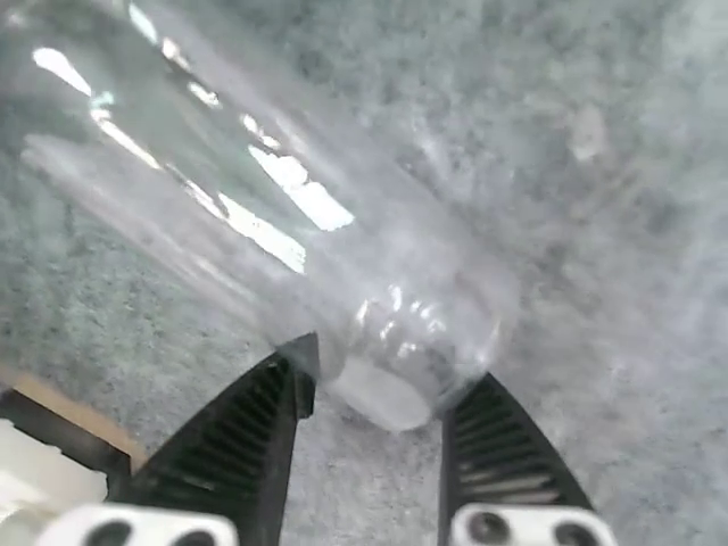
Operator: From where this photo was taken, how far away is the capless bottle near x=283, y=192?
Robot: The camera is separated from the capless bottle near x=283, y=192 by 108 millimeters.
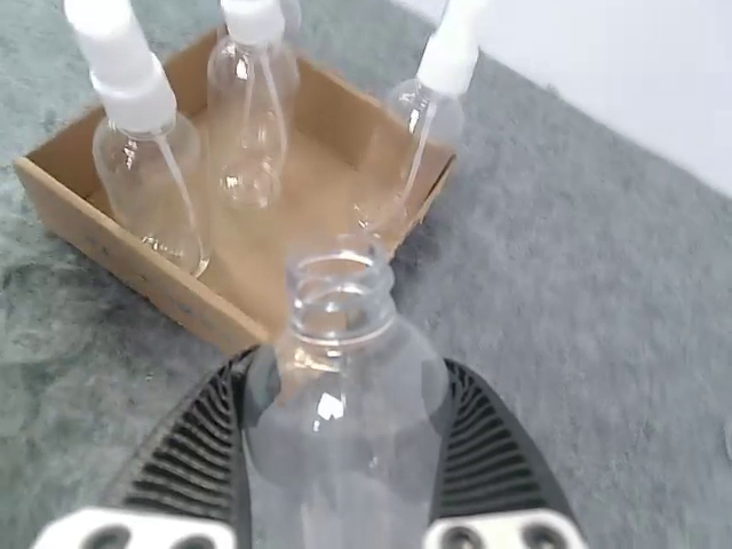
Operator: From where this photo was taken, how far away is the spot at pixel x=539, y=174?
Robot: The camera is separated from the spot at pixel x=539, y=174 by 447 millimeters.
